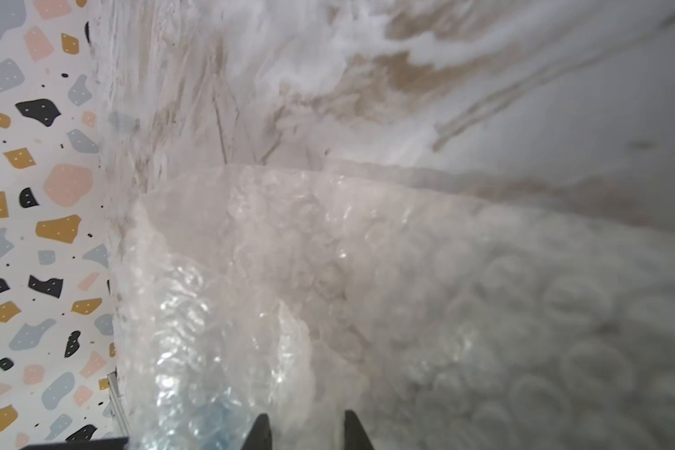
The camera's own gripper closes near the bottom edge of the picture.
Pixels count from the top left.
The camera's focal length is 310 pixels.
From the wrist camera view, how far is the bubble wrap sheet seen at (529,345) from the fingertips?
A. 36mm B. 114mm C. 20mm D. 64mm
D
